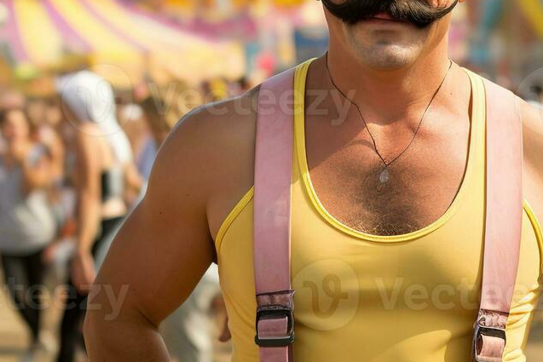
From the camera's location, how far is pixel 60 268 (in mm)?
8139

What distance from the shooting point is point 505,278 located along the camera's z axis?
174 centimetres

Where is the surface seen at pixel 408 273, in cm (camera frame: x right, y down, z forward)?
(21, 14, 175)

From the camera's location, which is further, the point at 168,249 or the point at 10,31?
the point at 10,31

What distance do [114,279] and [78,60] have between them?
26.9 meters

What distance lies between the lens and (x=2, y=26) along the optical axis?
30.0 metres

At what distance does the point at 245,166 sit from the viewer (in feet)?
6.07

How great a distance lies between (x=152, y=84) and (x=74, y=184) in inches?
60.3

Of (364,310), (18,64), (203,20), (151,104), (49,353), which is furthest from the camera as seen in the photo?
(203,20)

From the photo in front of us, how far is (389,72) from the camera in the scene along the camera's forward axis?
1.83m

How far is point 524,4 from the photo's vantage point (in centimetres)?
2330

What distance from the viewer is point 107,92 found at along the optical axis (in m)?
6.62

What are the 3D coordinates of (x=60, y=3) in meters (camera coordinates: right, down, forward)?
(-5.64, -4.76, 31.08)

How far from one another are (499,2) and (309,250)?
24337 millimetres

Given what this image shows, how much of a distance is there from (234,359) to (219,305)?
18.6ft

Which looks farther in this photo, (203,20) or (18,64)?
(203,20)

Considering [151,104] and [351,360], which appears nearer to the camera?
[351,360]

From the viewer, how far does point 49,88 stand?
25188 millimetres

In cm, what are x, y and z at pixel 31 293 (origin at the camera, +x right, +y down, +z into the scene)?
(-159, 75, 788)

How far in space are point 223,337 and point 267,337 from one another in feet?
1.12

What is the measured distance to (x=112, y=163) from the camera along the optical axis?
21.6 feet

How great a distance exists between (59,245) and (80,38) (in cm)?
2184

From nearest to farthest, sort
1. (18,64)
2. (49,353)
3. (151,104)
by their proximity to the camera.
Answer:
1. (151,104)
2. (49,353)
3. (18,64)
